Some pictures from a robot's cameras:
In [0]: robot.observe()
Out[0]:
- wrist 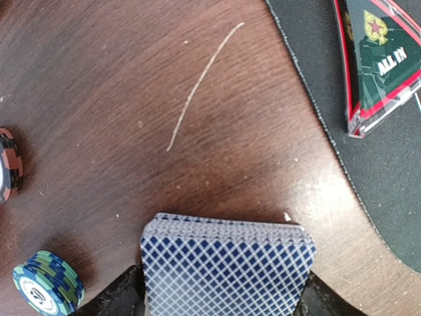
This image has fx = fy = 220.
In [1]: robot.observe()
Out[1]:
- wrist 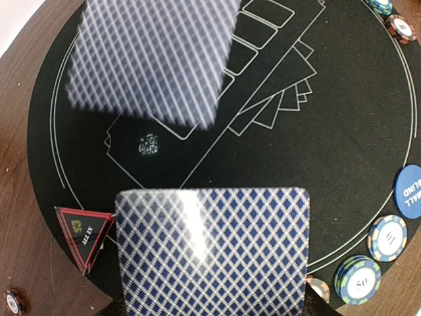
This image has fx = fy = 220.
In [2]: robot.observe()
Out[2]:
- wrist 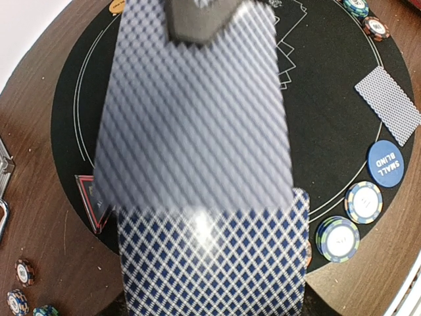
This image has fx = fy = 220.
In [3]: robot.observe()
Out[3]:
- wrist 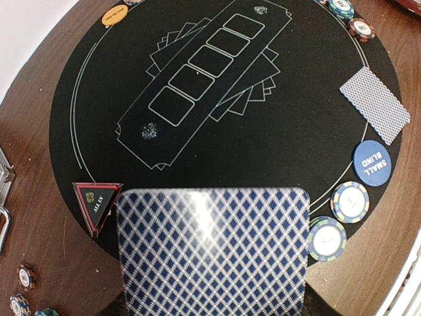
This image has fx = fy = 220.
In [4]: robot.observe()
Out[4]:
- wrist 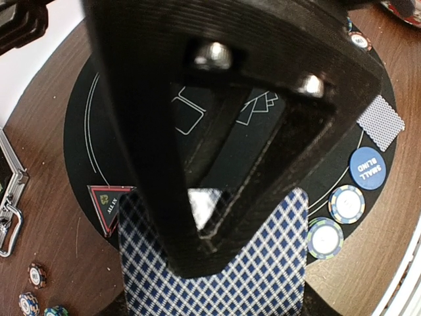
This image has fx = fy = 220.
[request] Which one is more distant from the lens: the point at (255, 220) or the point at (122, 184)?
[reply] The point at (122, 184).
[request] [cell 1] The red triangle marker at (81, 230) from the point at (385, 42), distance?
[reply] They're about 14.2in apart.
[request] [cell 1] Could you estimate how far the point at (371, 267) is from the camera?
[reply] Roughly 5.3in from the viewpoint.
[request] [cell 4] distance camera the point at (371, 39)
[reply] Around 9.9in.
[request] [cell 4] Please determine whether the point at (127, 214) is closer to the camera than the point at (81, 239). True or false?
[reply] true
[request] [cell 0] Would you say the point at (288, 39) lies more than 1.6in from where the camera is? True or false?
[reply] true
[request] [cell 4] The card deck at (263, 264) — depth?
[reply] 2.6in, roughly.
